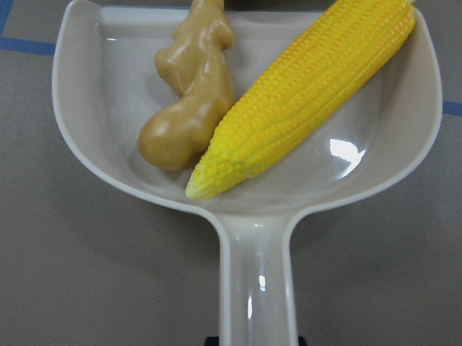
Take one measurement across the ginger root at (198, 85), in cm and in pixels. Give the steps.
True size ~ 4.5 cm
Edges: (161, 78), (232, 93)
Apparent size = sqrt((232 - 161)**2 + (93 - 78)**2) = 73 px
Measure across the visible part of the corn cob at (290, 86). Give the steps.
True size ~ 4.7 cm
Edges: (270, 65), (323, 122)
Apparent size = sqrt((323 - 270)**2 + (122 - 65)**2) = 78 px
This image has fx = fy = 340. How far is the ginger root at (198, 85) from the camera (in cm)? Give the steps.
Distance from the camera = focal length * true size / apparent size = 340 * 4.5 / 73 = 21.0 cm
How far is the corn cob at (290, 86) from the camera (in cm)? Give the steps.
Distance from the camera = focal length * true size / apparent size = 340 * 4.7 / 78 = 20.5 cm
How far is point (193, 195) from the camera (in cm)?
19.4
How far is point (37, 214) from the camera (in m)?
0.21
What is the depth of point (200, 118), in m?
0.19
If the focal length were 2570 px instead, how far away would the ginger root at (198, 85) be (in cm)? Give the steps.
Distance from the camera = focal length * true size / apparent size = 2570 * 4.5 / 73 = 158.4 cm
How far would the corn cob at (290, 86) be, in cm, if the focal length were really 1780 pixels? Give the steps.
Distance from the camera = focal length * true size / apparent size = 1780 * 4.7 / 78 = 107.3 cm
